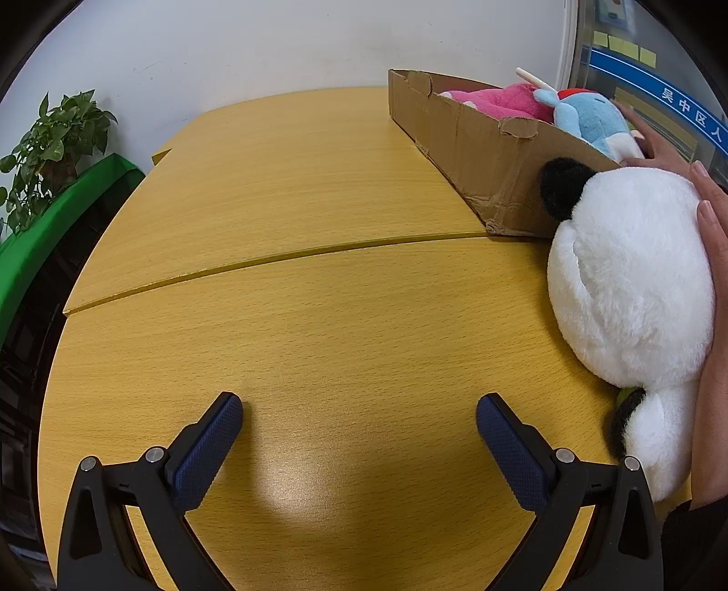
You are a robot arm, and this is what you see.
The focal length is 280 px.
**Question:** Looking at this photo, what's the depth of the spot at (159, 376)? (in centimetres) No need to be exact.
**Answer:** approx. 13 cm

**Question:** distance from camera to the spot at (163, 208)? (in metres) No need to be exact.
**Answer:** approx. 0.24 m

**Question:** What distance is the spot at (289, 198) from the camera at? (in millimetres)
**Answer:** approx. 229 mm

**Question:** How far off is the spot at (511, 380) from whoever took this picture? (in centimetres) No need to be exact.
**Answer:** approx. 13 cm

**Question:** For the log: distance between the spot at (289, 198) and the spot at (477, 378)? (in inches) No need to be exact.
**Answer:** approx. 8 in

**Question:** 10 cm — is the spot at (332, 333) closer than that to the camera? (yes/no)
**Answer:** no

